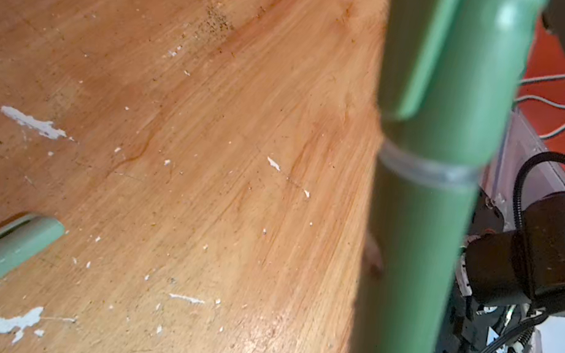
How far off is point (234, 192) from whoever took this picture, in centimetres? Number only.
28.3

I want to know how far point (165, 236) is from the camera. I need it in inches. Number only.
9.9

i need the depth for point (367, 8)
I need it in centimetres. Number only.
42.3

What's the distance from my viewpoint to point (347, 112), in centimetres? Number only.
36.3

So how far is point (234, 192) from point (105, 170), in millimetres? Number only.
76

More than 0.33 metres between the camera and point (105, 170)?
no

